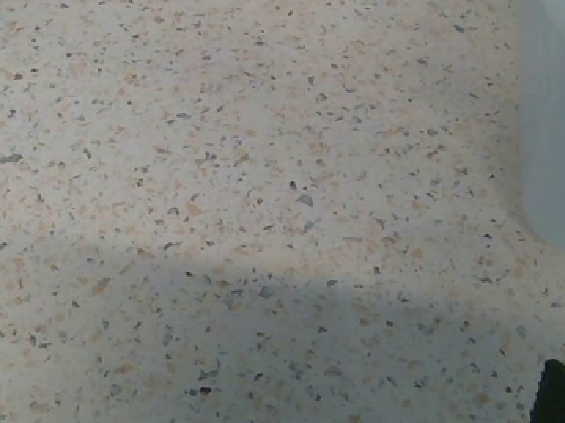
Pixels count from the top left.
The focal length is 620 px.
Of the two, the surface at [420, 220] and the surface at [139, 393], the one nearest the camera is the surface at [139, 393].
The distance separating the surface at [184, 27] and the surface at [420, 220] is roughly 12 cm.
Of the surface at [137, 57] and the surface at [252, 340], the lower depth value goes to the surface at [252, 340].
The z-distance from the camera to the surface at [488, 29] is 25 cm.
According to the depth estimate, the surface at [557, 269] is 20 cm from the camera.
